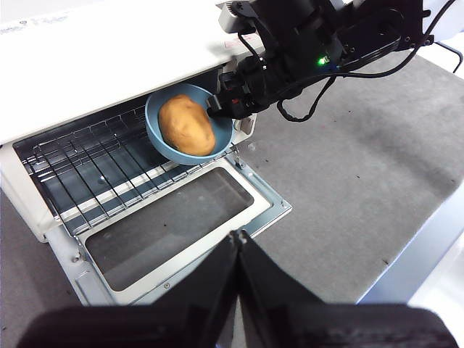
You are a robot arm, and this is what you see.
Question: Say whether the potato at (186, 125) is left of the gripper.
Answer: yes

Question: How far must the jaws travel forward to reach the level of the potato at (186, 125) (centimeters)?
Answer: 32.0 centimeters

